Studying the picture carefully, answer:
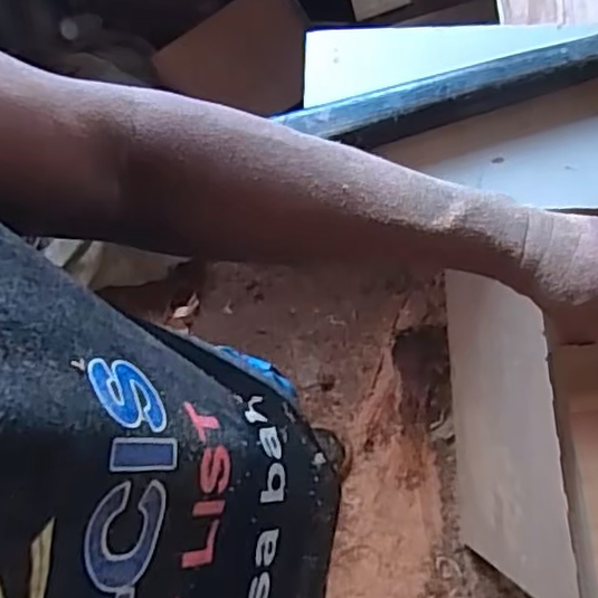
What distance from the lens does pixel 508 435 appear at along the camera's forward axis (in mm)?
978

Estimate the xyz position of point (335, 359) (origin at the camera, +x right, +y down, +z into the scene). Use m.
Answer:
(0.075, 0.097, 1.299)

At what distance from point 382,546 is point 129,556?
41.66 inches

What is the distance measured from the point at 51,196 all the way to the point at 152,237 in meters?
0.056

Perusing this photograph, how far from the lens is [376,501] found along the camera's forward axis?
1252 mm

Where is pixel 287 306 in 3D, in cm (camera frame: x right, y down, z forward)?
(-1.1, 0.3, 132.6)

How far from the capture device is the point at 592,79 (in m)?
0.403

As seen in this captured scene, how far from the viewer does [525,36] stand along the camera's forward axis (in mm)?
423

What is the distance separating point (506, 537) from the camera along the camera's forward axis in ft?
3.268

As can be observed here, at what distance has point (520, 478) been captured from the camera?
95.9 cm

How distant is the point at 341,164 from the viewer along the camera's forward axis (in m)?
0.357

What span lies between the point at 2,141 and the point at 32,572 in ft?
0.507

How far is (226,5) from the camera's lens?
3.915 ft

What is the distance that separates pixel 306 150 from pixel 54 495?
197 mm

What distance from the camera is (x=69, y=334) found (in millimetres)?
259

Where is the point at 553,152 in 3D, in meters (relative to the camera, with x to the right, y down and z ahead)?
(0.160, -0.092, 0.410)
